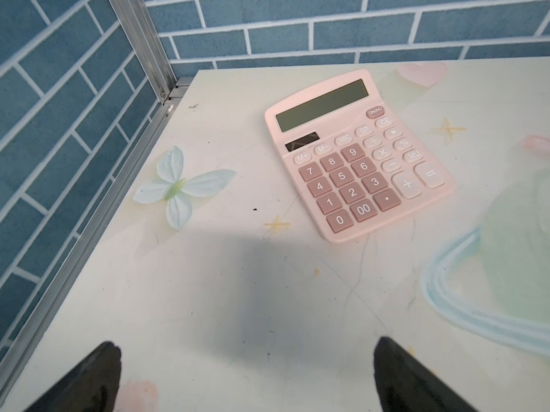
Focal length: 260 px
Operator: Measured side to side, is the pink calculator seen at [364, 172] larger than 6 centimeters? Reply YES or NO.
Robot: YES
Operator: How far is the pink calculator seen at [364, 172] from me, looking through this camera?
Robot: 8.9 inches
